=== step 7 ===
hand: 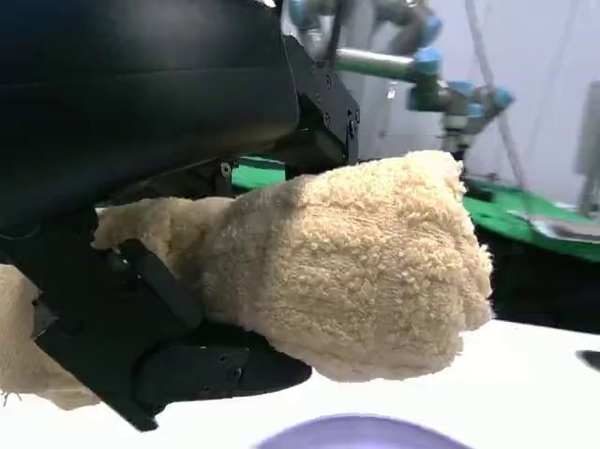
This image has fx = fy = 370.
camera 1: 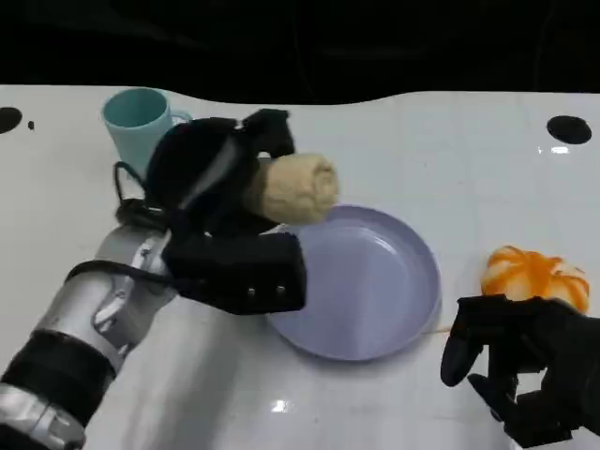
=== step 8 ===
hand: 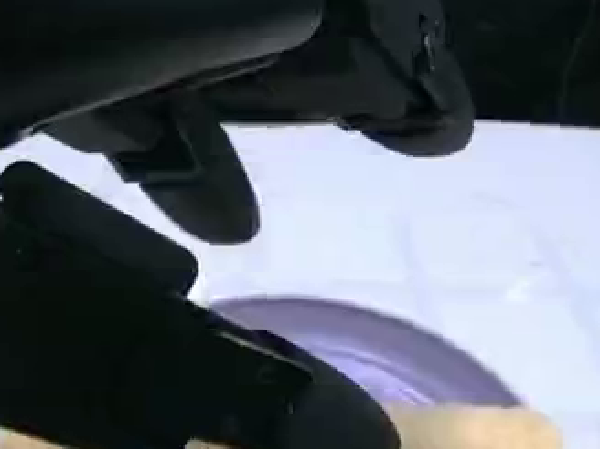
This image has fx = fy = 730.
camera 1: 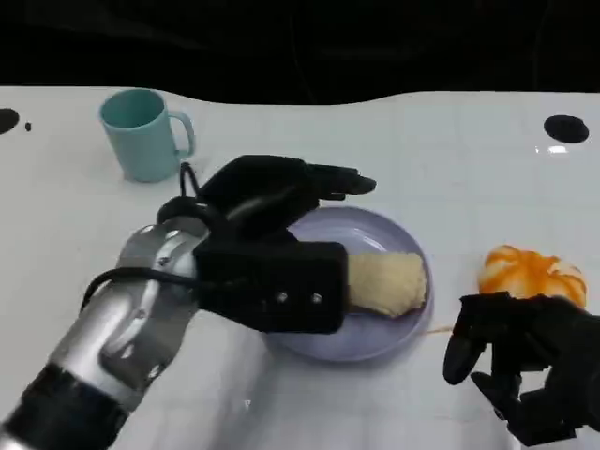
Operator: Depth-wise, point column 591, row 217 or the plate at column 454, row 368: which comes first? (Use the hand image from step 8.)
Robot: It looks like the plate at column 454, row 368 is nearer.
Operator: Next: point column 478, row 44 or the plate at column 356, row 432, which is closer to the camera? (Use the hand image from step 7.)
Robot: It's the plate at column 356, row 432.
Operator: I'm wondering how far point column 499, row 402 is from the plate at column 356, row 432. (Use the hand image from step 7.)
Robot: Roughly 16 centimetres.
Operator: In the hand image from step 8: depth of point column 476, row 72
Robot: Close to 82 centimetres.
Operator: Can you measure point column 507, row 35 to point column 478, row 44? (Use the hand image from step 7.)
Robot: They're about 14 centimetres apart.
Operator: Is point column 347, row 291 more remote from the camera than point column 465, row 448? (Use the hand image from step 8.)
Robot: Yes
